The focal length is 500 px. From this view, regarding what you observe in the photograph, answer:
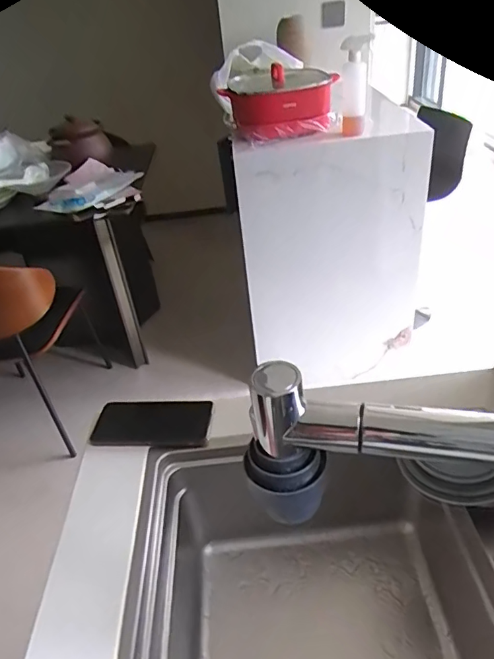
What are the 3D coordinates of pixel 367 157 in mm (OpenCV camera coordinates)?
(366, -522, 1513)

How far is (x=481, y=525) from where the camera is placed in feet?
1.86

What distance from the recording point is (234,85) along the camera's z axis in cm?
166.4

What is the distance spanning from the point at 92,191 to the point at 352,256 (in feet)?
2.87

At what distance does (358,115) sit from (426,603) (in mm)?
1276

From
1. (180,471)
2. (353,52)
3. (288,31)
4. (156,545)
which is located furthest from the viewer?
(288,31)

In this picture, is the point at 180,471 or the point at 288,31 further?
the point at 288,31

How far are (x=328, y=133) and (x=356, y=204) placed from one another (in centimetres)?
24.0

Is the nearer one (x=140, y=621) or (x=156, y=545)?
(x=140, y=621)

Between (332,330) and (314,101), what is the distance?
0.79m

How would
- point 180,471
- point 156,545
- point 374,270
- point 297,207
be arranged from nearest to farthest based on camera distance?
point 156,545 → point 180,471 → point 297,207 → point 374,270

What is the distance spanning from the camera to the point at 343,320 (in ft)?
6.06

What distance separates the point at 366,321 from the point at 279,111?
80.4 centimetres

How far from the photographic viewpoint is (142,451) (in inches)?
26.54

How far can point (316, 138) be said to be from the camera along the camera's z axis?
1.49 meters

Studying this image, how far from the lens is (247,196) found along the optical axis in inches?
59.25

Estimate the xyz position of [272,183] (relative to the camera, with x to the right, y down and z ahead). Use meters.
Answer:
(0.077, -0.438, 1.502)

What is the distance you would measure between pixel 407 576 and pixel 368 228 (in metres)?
1.20

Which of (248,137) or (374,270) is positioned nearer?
(248,137)

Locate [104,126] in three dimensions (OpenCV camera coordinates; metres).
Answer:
(-0.584, -0.833, 2.047)

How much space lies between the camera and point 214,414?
712mm

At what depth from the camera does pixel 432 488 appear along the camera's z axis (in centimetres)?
54.1

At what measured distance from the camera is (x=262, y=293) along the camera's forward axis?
1.73m
